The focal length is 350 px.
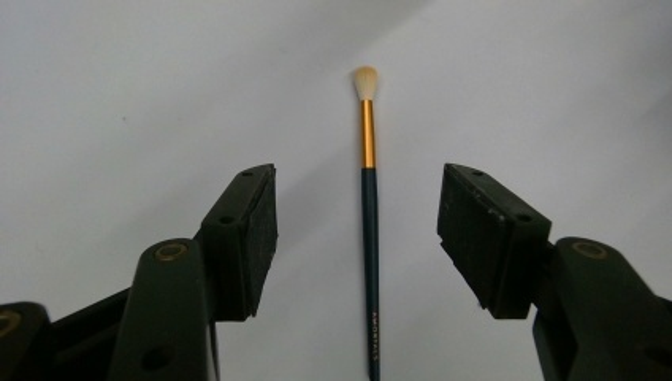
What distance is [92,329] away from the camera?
0.213 feet

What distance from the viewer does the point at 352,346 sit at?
171mm

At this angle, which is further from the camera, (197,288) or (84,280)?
(84,280)

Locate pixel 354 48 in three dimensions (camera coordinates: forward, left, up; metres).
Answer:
(0.185, -0.010, 0.077)

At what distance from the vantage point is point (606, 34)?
0.198 meters

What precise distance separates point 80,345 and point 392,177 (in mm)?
145

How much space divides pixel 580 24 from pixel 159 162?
9.68 inches

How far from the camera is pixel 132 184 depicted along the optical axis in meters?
0.170

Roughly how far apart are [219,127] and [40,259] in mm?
105

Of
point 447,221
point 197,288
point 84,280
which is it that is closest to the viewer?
point 197,288

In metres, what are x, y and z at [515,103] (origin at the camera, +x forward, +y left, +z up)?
(0.190, -0.100, 0.048)

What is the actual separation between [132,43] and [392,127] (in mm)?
142

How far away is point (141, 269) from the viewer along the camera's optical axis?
0.218 feet

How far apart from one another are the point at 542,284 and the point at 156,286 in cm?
7.9

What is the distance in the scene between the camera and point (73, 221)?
6.53 inches

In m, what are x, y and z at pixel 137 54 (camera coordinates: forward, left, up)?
(0.176, 0.102, 0.070)

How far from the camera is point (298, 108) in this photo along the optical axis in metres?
0.180

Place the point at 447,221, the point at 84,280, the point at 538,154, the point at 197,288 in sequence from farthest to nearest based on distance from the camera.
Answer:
the point at 538,154, the point at 84,280, the point at 447,221, the point at 197,288

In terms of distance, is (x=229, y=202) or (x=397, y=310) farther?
(x=397, y=310)

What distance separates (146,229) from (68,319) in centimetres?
11.2

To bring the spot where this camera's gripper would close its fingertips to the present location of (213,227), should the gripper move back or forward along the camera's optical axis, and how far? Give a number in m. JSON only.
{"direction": "back", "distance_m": 0.039}

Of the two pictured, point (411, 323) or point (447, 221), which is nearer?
point (447, 221)

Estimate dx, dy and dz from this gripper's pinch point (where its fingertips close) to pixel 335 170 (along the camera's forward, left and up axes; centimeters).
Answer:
(6.7, 1.0, 1.2)

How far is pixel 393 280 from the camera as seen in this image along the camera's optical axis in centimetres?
17.6

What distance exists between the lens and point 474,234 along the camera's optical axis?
0.089 meters

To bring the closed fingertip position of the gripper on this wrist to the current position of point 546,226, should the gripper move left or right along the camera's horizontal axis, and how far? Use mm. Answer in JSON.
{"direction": "right", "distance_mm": 36}

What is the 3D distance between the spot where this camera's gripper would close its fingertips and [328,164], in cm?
7.0
